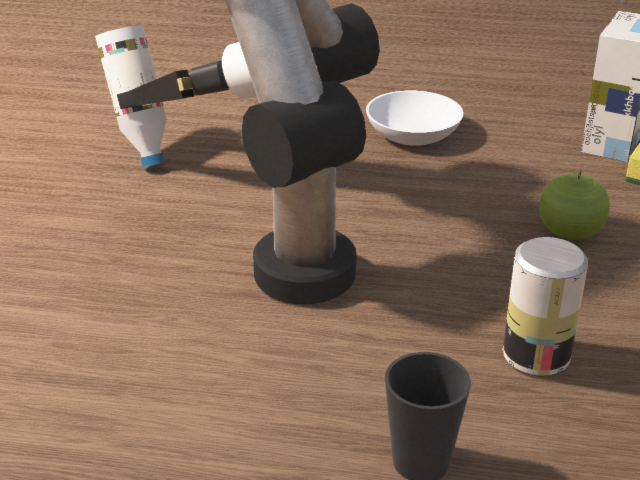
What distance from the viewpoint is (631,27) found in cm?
126.5

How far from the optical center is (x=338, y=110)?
3.176 ft

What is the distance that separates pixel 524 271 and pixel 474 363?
120 mm

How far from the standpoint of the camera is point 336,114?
3.169 feet

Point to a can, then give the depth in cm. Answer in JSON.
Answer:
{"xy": [544, 305], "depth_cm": 89.8}

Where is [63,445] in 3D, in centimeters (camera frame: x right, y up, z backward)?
(-22.6, -18.1, -86.9)

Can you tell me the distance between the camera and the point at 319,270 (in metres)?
1.036

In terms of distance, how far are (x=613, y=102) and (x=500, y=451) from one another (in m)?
0.595

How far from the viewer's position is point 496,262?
1111 mm

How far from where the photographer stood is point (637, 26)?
4.160ft

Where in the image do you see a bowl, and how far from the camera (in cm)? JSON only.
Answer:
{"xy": [414, 116], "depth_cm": 140.7}

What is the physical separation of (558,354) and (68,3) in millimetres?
1255

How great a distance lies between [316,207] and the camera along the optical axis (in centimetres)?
100.6

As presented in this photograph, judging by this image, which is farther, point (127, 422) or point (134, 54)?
point (134, 54)

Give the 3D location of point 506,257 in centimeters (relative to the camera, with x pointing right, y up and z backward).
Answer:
(21.2, -2.0, -112.0)

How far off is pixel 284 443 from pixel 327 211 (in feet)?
0.848

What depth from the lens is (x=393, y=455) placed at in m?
0.839

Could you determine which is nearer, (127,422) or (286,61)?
(127,422)

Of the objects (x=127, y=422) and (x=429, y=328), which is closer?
(x=127, y=422)
